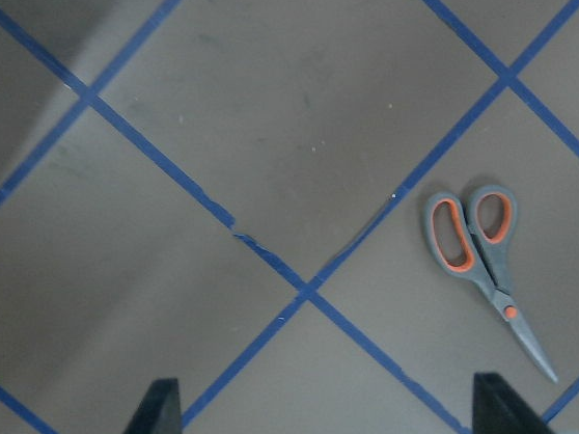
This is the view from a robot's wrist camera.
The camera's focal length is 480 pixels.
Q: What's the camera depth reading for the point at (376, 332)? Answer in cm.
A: 40.8 cm
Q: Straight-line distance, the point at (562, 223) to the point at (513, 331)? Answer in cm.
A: 10.0 cm
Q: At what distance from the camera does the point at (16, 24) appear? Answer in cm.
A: 36.7 cm
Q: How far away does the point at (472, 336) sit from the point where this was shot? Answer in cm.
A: 41.2 cm
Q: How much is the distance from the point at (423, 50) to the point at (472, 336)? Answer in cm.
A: 24.1 cm
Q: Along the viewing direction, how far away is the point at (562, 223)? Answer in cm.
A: 40.2 cm
